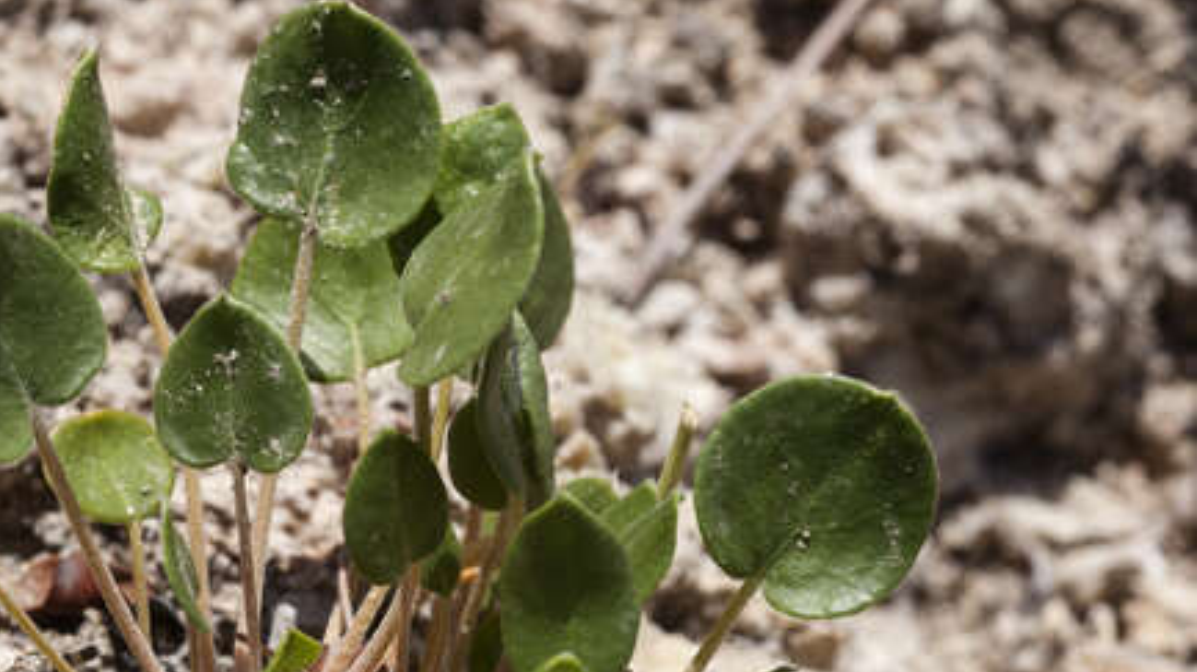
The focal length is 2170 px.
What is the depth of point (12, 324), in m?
0.166
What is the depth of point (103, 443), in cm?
18.0
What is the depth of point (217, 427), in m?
0.168
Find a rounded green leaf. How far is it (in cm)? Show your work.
Position in the image: (335, 125)
Endpoints: (319, 1), (355, 244)
Span in pixels = sqrt((355 - 319)^2 + (244 - 1)^2) = 246 px
True span: about 2.0 cm
Depth = focal length * true span / span in pixels = 2170 * 2.0 / 246 = 17.6 cm
